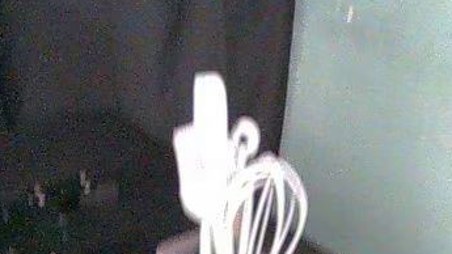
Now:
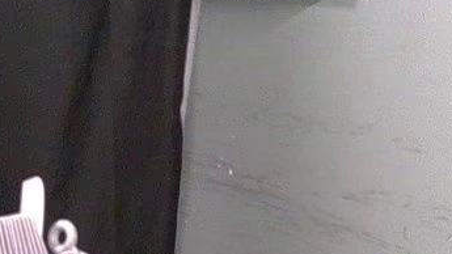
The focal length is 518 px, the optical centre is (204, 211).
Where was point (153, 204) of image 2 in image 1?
[266, 49]
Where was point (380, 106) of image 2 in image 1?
out of view
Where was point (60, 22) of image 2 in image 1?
out of view
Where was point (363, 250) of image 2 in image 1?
out of view
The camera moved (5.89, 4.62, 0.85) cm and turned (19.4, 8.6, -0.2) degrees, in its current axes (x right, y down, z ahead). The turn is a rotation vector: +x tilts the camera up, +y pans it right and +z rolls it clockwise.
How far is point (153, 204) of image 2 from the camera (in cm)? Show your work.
In image 1: (266, 49)
Lens distortion: small
Corrected for the turn = (266, 49) rotated by (-19.4, -8.6, 0.2) degrees = (186, 230)
Shift in x = 186 - 153 = 33 px
Pixels from centre = 186 - 204 = -18 px
Depth = (focal length * move right - pixels from centre * move ahead) / shift = (518 * 5.89 - (-18) * 0.85) / 33 = (3051.02 - (-15.3)) / 33 = 3066.32 / 33 = 92.9 cm
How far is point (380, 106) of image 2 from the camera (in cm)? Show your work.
In image 1: out of view, so can't triangulate
Estimated depth ~ 68.7 cm
